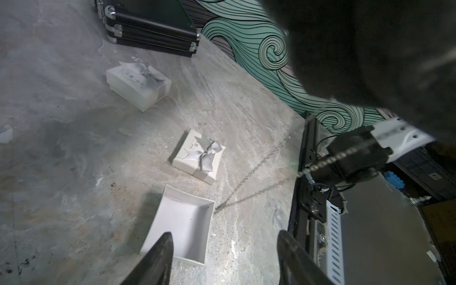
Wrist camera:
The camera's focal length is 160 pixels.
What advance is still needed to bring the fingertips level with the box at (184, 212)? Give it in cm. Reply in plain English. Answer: It's 10.3 cm.
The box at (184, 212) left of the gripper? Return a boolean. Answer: true
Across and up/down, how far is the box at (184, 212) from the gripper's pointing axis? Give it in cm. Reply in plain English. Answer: Shift 5.8 cm left and 9.6 cm down.
